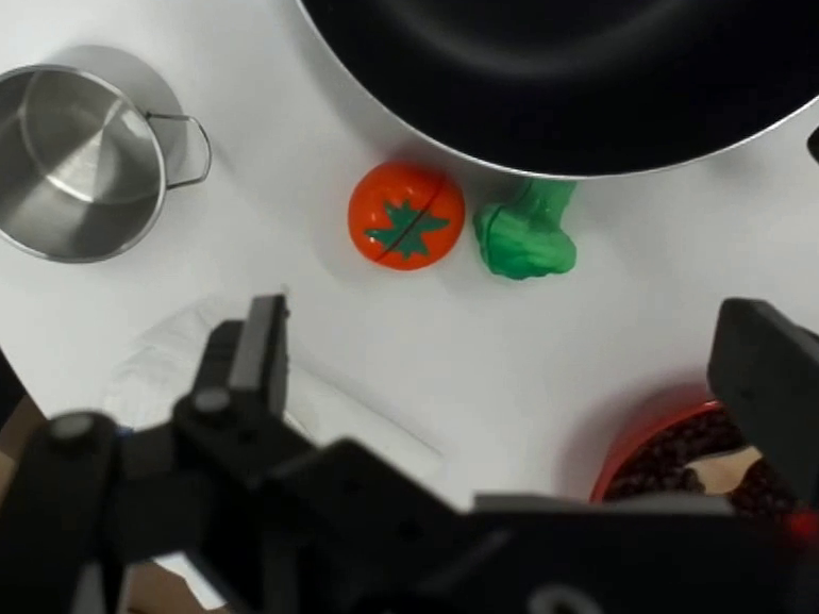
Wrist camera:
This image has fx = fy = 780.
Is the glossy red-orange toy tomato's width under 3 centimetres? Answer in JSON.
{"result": false}
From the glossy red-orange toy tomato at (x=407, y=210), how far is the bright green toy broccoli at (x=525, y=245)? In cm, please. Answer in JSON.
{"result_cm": 6.0}
